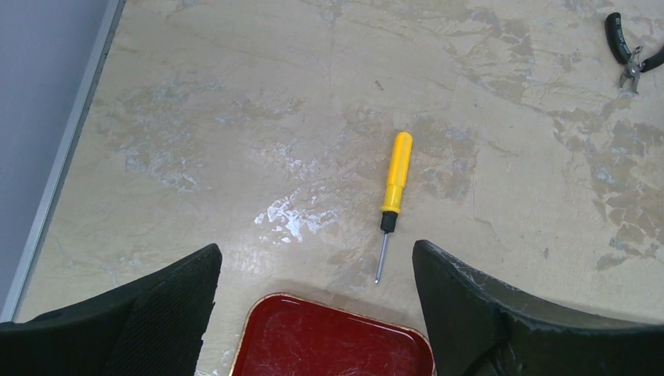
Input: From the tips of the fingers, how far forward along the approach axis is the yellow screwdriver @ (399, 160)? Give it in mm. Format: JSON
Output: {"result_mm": 158}
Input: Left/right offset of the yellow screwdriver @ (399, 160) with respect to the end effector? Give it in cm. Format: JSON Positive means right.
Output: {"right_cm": 6.8}
